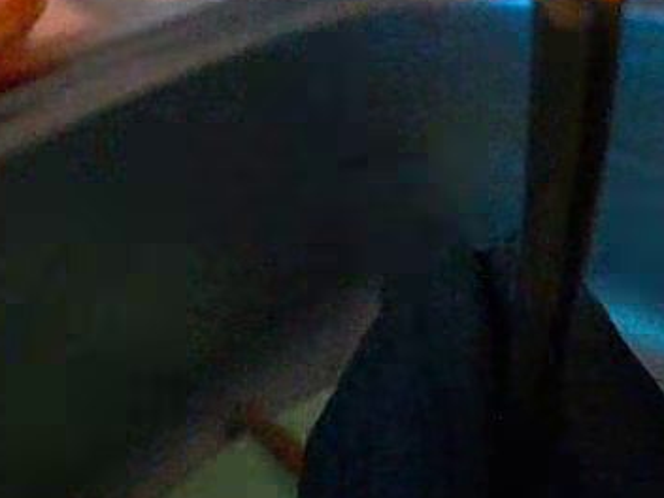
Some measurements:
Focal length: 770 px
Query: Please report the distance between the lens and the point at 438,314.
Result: 2.9 inches
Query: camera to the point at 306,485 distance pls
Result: 2.6 inches
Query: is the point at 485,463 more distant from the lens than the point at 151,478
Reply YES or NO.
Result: NO
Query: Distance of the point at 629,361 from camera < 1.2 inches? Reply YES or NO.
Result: NO
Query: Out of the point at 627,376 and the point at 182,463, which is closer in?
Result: the point at 627,376
